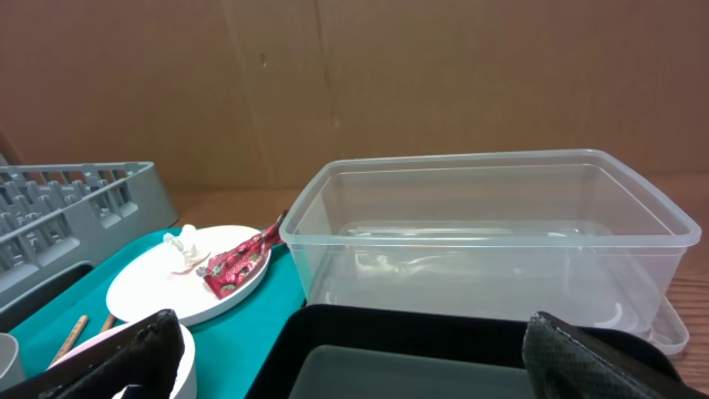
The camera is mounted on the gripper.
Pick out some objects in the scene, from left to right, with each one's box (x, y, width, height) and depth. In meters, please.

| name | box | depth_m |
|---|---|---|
| gray dish rack | [0, 162, 178, 149] | 0.433 |
| wooden chopstick | [51, 315, 38, 49] | 0.385 |
| white plate | [106, 226, 164, 100] | 0.433 |
| red candy wrapper | [198, 211, 90, 88] | 0.401 |
| black plastic tray | [246, 305, 435, 94] | 0.281 |
| clear plastic container | [280, 150, 421, 186] | 0.283 |
| clear plastic lid | [646, 298, 43, 58] | 0.285 |

